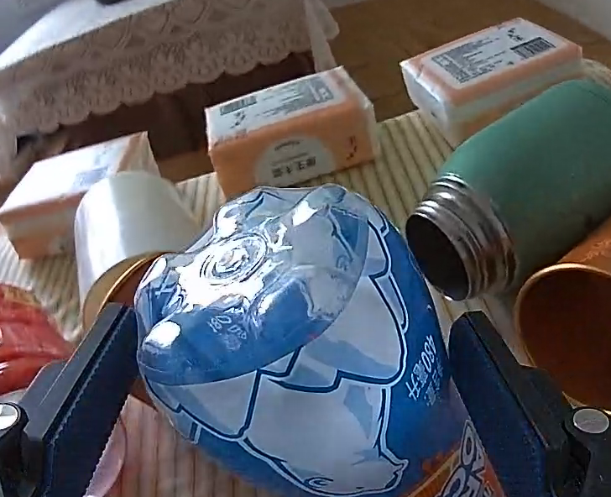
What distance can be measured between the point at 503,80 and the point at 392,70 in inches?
33.80

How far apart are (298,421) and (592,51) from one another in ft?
4.002

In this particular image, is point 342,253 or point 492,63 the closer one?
point 342,253

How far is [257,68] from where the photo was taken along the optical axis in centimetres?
98.7

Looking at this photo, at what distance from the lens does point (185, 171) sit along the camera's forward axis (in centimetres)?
97.6

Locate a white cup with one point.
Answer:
[127, 222]

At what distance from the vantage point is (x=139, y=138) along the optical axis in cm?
36.9

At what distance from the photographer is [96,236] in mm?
235

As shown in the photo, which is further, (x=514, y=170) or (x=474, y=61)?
(x=474, y=61)

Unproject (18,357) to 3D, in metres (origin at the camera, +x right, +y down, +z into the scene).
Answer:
(-0.109, 0.045, 0.174)

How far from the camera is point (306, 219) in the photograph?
0.100 metres

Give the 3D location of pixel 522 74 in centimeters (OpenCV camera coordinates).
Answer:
(14.0, -10.7, 29.6)

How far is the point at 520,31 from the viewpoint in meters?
0.327

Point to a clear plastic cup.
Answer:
(295, 357)

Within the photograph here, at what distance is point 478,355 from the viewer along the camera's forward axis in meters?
0.099

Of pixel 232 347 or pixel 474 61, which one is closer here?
pixel 232 347

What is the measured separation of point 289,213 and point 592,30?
1.318 m

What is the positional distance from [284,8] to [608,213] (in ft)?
2.678

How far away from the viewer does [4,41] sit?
1397 millimetres
